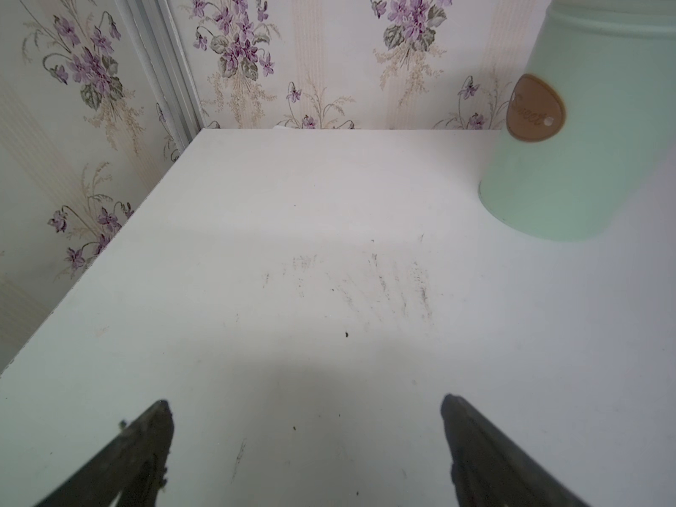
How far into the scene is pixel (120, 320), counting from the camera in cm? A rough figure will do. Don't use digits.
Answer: twenty-one centimetres
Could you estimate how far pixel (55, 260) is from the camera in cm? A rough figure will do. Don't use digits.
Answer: twenty-five centimetres
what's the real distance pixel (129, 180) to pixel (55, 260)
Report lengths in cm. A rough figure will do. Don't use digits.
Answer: thirteen centimetres
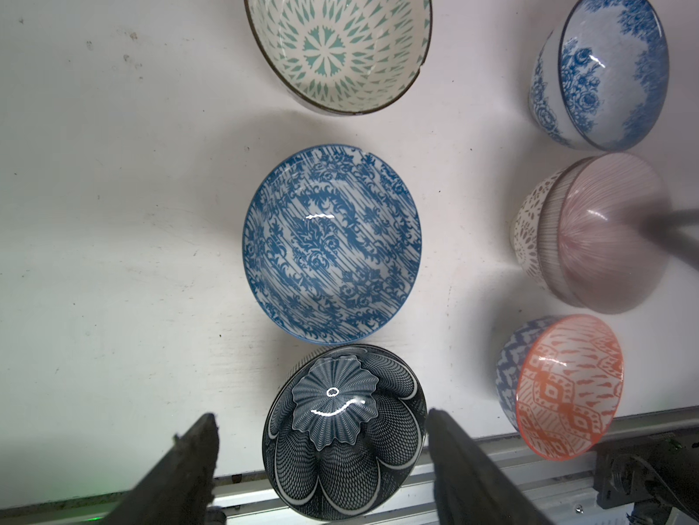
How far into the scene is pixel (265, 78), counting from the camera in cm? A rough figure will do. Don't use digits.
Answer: twenty-one centimetres
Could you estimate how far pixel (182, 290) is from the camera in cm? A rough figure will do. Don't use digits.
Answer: twenty-one centimetres
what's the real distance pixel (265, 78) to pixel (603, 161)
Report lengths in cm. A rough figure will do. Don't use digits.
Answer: twenty-six centimetres
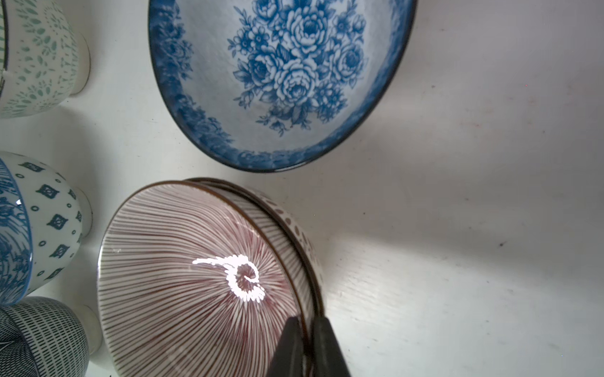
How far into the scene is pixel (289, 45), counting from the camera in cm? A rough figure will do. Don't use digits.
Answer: fourteen centimetres
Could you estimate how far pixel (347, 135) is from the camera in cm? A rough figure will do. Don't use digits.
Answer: nine centimetres
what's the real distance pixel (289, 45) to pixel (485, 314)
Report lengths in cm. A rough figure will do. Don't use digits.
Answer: seventeen centimetres
